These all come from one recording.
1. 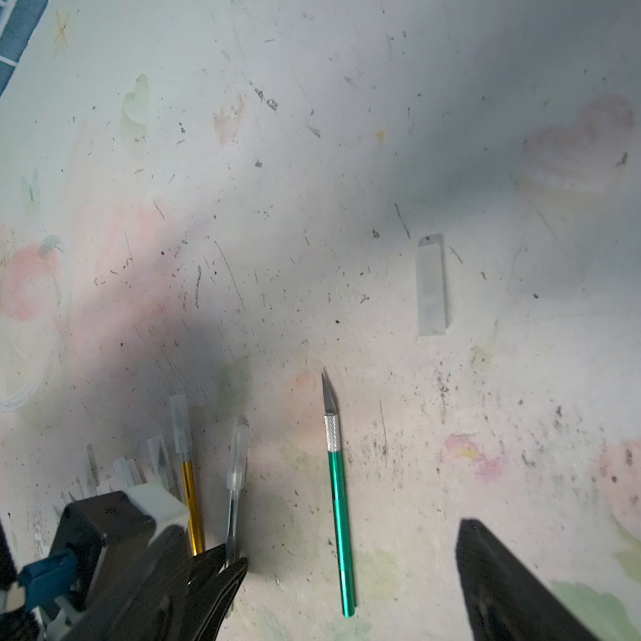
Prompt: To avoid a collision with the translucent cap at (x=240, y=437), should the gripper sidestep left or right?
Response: Right

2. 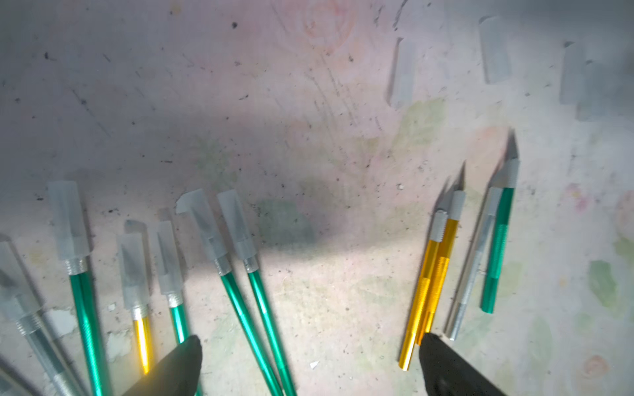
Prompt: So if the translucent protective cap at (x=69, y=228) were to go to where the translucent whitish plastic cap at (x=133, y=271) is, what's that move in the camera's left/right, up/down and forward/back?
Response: Right 1.2 inches, then down 0.9 inches, then forward 0.3 inches

